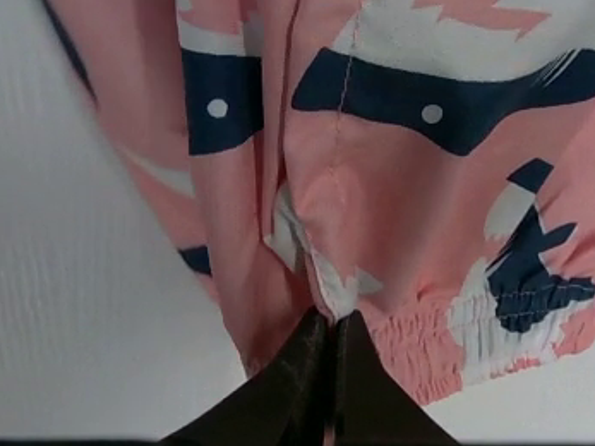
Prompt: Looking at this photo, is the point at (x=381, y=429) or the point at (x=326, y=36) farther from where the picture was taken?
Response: the point at (x=326, y=36)

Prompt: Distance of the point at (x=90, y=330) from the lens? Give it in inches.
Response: roughly 9.4 inches

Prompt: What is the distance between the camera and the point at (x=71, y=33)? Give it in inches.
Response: roughly 6.8 inches

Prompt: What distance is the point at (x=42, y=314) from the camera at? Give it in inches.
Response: roughly 9.2 inches

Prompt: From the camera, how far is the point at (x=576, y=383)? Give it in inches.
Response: roughly 12.6 inches

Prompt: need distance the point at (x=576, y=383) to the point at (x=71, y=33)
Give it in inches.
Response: roughly 10.8 inches

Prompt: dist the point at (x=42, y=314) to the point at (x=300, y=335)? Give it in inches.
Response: roughly 5.5 inches

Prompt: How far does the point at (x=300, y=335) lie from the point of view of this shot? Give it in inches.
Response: roughly 4.9 inches

